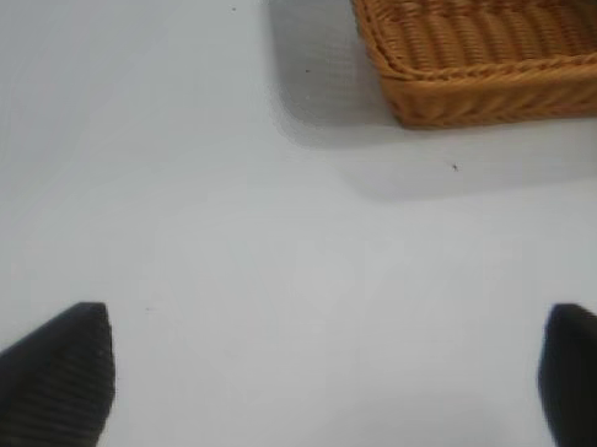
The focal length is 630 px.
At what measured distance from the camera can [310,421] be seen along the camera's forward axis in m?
0.33

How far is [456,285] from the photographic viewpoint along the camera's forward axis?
1.206ft

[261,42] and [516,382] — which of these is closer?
[516,382]

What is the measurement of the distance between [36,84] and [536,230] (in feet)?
1.18

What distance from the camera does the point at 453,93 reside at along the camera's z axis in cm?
37.6

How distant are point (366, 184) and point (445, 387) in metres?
0.14

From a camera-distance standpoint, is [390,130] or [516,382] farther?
[390,130]

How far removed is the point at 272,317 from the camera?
36.1 cm

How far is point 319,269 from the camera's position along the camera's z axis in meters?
0.38

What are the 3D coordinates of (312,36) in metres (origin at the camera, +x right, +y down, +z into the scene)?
(0.011, -0.147, 0.496)

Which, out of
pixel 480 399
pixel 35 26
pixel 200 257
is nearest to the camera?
pixel 480 399

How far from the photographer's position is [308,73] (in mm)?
472

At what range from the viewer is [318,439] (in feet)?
1.06

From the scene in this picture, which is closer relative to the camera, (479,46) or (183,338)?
(183,338)

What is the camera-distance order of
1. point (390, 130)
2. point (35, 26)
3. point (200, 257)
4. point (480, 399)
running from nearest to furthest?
point (480, 399), point (200, 257), point (390, 130), point (35, 26)

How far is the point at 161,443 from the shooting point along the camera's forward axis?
32.4 centimetres

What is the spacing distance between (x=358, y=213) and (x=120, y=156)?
0.533 feet

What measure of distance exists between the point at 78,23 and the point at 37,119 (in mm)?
100

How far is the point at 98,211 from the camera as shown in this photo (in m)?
0.41

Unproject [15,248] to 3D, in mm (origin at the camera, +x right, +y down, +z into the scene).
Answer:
(-169, 15, 393)

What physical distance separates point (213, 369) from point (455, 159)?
8.17 inches

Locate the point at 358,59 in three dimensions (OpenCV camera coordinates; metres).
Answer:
(0.045, -0.125, 0.479)
